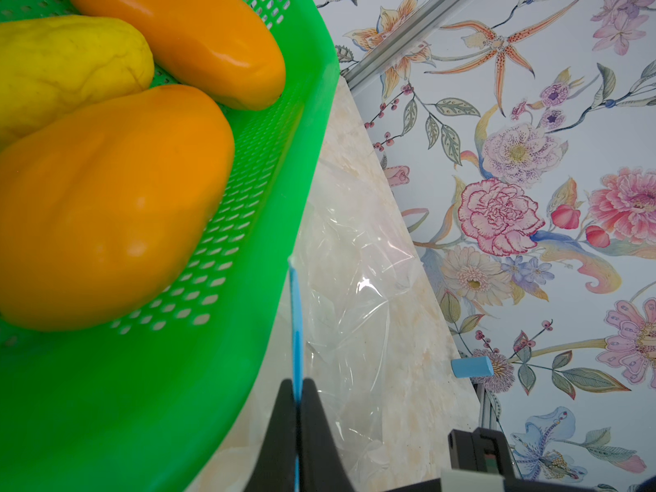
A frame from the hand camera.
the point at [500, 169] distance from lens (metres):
0.600
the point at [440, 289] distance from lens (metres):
0.684
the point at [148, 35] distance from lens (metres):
0.161
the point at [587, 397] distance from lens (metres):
0.583
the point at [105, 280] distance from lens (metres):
0.079
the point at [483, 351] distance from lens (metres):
0.657
